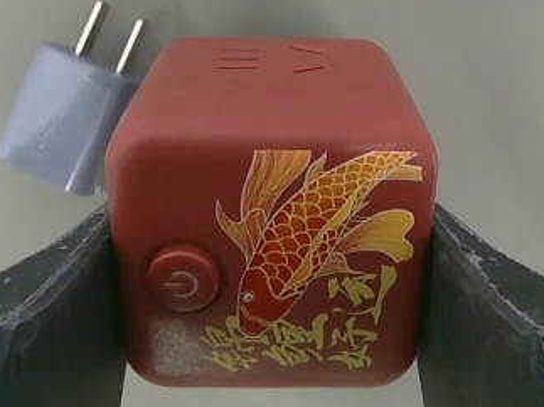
> If this photo were mirrored side-to-side, on which side of centre would the button @ (x=182, y=271) be: right or left?
right
> Suppose the orange adapter leans over sideways onto the button @ (x=182, y=271). Which side of the orange adapter should be propped, right or left, camera's view?
left
> Suppose a pointer is wrongly resting on the plug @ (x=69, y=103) instead of the orange adapter. To fix it, should it slide left or right in the picture?
right
> Switching sharp focus from the button @ (x=182, y=271) to the plug, should the focus distance move farther or nearer?
farther
> To fill a windowsill from end to end, which would you need a greater number of, the orange adapter or the button @ (x=182, y=271)?
the button
> Scanning the photo from top to bottom, do you reach the plug before the orange adapter?
yes
